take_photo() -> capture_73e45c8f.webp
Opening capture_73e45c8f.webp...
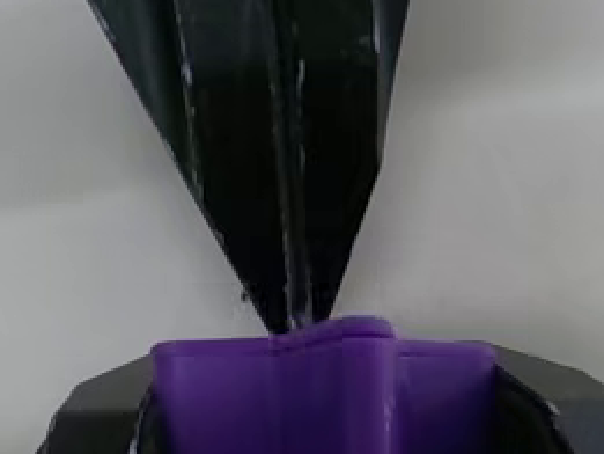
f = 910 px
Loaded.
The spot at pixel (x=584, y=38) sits 12 centimetres from the camera.
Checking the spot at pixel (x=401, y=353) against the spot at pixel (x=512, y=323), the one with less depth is the spot at pixel (x=401, y=353).
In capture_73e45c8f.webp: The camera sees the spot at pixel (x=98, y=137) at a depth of 11 centimetres.
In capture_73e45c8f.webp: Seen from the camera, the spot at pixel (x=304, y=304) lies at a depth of 9 centimetres.
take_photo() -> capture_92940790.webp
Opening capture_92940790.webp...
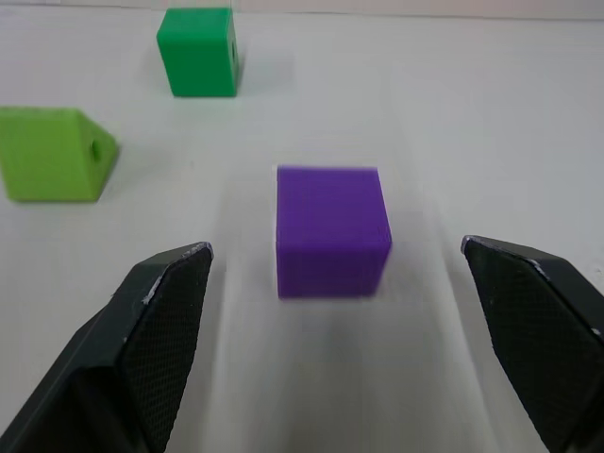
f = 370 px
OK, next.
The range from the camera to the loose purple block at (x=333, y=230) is 9 centimetres.
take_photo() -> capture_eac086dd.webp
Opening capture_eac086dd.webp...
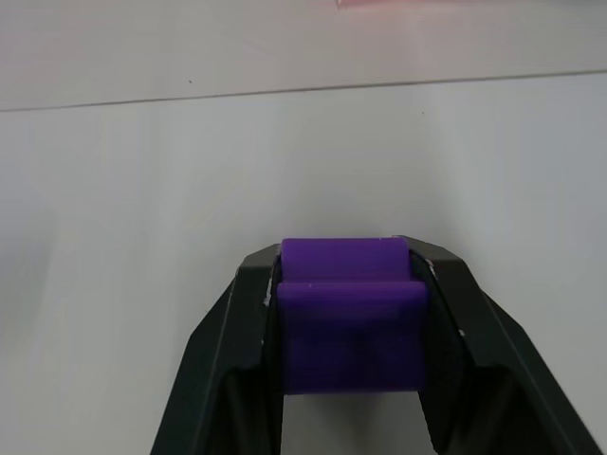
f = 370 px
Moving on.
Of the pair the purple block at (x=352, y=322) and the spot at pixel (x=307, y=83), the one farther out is the spot at pixel (x=307, y=83).
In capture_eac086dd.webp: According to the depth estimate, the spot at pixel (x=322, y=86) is 13 centimetres from the camera.
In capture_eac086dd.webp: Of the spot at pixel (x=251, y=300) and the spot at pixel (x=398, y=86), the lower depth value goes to the spot at pixel (x=251, y=300).
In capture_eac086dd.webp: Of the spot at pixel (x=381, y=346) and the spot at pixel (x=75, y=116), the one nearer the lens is the spot at pixel (x=381, y=346).
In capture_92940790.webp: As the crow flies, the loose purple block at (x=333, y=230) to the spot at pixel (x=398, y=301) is 3 centimetres.
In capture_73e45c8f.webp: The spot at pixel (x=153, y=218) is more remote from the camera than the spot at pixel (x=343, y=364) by 3 centimetres.
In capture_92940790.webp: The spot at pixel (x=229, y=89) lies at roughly 17 centimetres from the camera.
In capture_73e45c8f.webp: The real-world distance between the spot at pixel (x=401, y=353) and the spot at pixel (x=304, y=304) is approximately 1 centimetre.
